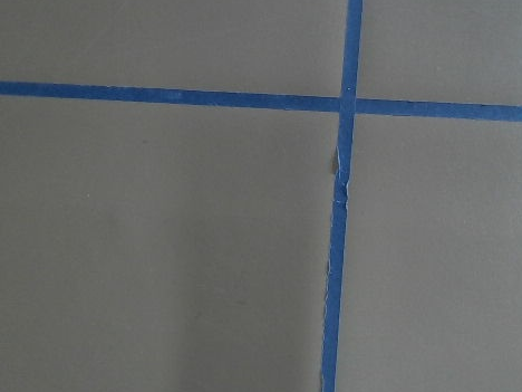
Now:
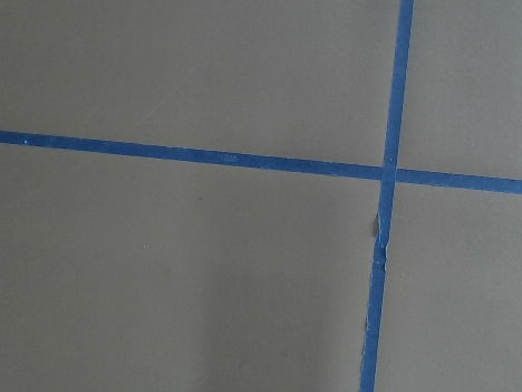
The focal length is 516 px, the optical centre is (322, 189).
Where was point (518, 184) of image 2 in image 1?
[488, 110]
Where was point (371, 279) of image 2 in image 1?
[332, 220]
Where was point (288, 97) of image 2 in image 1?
[234, 25]
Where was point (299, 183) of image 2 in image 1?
[250, 120]
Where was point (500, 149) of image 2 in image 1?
[468, 71]
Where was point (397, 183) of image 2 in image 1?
[357, 115]
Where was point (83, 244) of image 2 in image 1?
[23, 195]
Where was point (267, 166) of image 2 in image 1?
[214, 103]
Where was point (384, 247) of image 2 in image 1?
[344, 184]
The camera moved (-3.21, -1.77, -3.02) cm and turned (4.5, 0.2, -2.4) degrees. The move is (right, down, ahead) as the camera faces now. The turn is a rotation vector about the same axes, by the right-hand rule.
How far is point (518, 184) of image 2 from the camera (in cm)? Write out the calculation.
In image 1: (488, 110)
Lens distortion: small
With the camera's turn undone = (488, 110) rotated by (-4.5, -0.2, 2.4) degrees = (487, 158)
Parallax in x = 487 − 518 = -31 px
Pixels from centre = 487 − 322 = 165 px
Depth = (focal length × move right − pixels from centre × move ahead) ÷ parallax = (516 × (-3.21) − 165 × (-3.02)) ÷ (-31) = (-1656.36 − (-498.3)) ÷ (-31) = -1158.06 ÷ (-31) = 37.4 cm
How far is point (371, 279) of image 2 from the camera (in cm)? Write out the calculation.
In image 1: (332, 220)
Lens distortion: small
With the camera's turn undone = (332, 220) rotated by (-4.5, -0.2, 2.4) degrees = (328, 261)
Parallax in x = 328 − 371 = -43 px
Pixels from centre = 328 − 322 = 6 px
Depth = (focal length × move right − pixels from centre × move ahead) ÷ parallax = (516 × (-3.21) − 6 × (-3.02)) ÷ (-43) = (-1656.36 − (-18.12)) ÷ (-43) = -1638.24 ÷ (-43) = 38.1 cm
